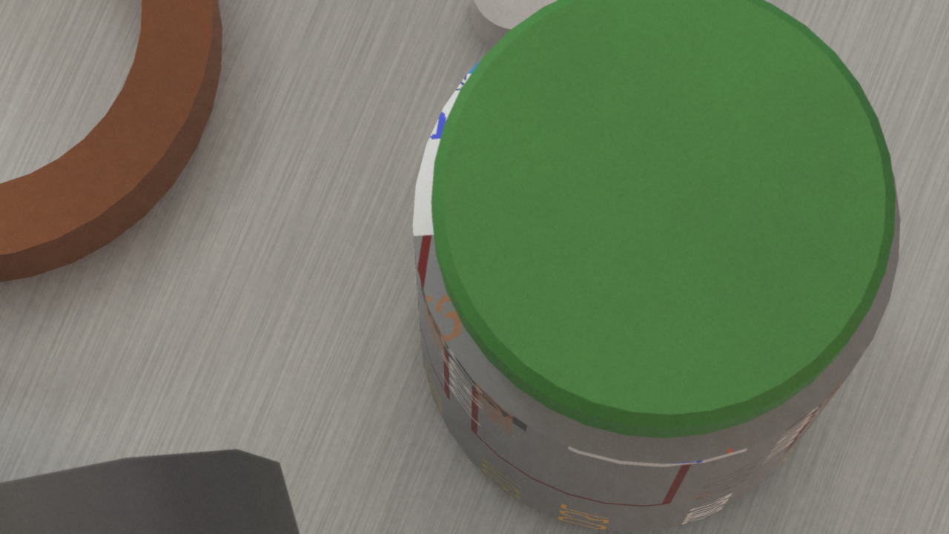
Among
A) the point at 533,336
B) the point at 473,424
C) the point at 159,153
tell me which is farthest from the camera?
the point at 159,153

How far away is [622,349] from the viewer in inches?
19.29

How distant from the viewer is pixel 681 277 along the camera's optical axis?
0.493 metres

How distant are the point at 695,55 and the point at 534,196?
3.8 centimetres

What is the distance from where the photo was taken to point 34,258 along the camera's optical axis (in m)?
0.605

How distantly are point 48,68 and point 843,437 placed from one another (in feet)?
0.620

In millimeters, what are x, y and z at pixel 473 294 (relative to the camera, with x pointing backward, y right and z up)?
(-492, 0, -5)

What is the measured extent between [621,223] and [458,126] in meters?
0.033

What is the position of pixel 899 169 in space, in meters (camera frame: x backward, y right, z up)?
(-0.624, 0.092, 0.021)

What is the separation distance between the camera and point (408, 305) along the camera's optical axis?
618 millimetres

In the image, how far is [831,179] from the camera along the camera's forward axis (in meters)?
0.496

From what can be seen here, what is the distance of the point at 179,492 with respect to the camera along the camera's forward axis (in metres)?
0.411

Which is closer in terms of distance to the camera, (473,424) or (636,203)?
(636,203)

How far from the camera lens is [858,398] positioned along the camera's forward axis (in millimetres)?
614

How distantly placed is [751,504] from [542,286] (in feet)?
0.440

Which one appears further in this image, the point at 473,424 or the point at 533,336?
the point at 473,424

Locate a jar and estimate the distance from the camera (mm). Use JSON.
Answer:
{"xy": [649, 254], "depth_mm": 493}

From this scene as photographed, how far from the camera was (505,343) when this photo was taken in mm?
490
